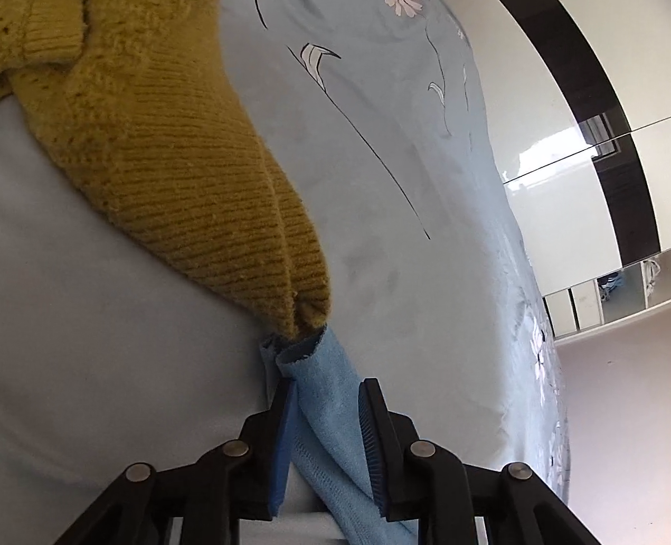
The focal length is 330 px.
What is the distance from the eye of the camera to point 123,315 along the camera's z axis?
91 mm

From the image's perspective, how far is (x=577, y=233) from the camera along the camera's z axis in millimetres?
1287

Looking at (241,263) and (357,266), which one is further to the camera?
(357,266)

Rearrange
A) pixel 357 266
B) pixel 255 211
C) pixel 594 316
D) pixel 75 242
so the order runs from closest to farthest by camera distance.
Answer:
pixel 75 242 → pixel 255 211 → pixel 357 266 → pixel 594 316

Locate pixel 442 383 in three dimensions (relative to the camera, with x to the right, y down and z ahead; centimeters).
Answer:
(8.8, 8.9, 24.4)

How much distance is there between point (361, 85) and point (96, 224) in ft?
1.061

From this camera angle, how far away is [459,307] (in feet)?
1.064

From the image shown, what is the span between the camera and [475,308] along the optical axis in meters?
0.367

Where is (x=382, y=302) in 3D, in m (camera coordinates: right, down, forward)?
(0.031, 0.020, 0.214)

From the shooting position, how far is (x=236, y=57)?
0.619ft

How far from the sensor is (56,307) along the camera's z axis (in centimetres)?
7.4

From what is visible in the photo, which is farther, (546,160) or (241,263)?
(546,160)

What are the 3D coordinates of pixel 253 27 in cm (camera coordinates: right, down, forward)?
(-6.7, -21.5, 21.6)

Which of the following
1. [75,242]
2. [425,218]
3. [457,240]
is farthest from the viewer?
[457,240]

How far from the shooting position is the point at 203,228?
105 millimetres

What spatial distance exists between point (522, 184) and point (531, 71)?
0.547m

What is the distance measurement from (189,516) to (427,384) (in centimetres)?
20.7

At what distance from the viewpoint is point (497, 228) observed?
695mm

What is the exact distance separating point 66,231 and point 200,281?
0.055 metres

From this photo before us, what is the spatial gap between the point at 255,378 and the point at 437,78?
620 mm

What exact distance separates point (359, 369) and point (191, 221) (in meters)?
0.118

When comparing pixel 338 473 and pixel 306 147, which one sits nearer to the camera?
pixel 338 473

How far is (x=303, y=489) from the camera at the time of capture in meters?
0.120
